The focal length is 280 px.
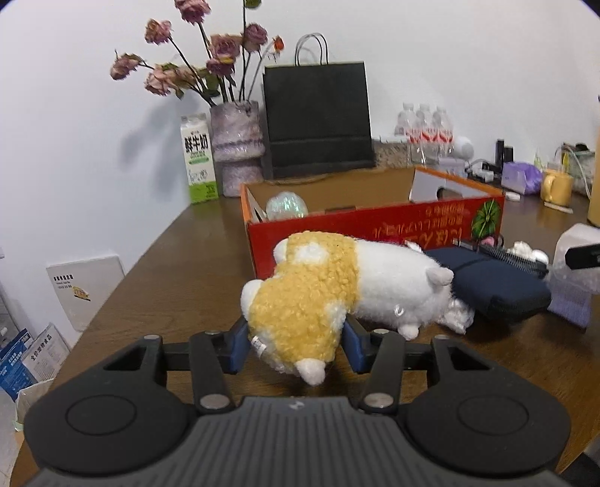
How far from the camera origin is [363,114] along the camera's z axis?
2.072ft

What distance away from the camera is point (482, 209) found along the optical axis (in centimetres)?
28.9

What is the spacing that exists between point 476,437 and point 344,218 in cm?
22.8

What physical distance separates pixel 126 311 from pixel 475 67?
115.0 cm

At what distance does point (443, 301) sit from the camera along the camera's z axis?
6.00 inches

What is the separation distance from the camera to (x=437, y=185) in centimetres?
43.8

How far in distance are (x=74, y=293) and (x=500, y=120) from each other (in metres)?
1.800

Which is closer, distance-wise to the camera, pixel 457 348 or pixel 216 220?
pixel 457 348

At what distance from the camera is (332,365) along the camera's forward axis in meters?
0.183

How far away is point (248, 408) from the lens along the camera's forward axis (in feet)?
0.187

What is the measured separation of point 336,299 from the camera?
142 mm

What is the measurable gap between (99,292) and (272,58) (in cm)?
101.5

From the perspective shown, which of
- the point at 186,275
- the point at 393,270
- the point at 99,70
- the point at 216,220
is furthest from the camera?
the point at 99,70

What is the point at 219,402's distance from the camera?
0.059m

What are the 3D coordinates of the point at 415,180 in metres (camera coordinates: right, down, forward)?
(0.229, -0.137, 0.498)

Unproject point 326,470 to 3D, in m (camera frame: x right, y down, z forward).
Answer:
(0.005, 0.039, 0.039)

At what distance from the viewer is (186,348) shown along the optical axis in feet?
0.322

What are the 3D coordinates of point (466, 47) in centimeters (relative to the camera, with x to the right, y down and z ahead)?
(58.3, -70.4, 63.9)

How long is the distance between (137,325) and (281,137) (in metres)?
0.554

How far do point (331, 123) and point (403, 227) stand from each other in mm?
472

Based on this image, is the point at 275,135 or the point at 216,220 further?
the point at 275,135

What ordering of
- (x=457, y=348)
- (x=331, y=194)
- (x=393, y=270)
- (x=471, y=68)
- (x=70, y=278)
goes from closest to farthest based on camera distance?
(x=457, y=348)
(x=393, y=270)
(x=331, y=194)
(x=471, y=68)
(x=70, y=278)

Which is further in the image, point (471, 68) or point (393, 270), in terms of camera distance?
point (471, 68)
